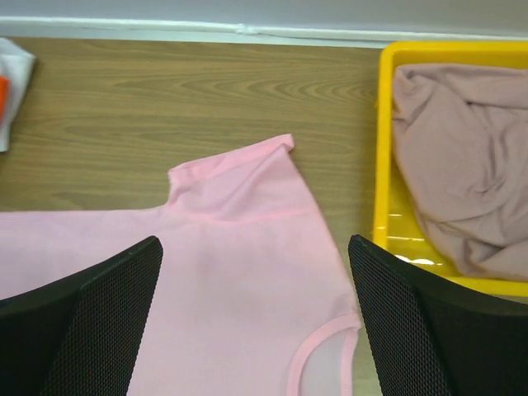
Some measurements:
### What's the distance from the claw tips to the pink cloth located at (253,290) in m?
roughly 0.236m

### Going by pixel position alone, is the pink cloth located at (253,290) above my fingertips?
no

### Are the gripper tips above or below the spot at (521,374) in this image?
above

